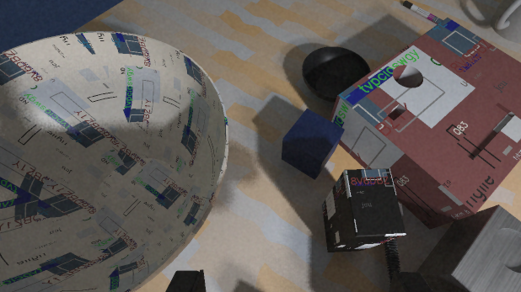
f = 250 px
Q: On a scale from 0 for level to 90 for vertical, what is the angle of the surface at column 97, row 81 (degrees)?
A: ~64 deg
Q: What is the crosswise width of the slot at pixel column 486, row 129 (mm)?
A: ~18 millimeters
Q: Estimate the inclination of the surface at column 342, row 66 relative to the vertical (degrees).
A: ~45 deg
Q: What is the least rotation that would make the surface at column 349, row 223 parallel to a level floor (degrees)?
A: ~89 deg
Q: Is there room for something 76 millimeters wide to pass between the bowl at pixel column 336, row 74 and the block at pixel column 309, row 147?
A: no
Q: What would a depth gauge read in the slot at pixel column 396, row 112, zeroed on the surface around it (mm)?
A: ~9 millimeters
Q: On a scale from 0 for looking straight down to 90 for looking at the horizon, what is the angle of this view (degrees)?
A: ~30 deg
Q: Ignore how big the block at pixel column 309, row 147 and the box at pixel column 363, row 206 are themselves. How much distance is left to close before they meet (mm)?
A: ~28 millimeters
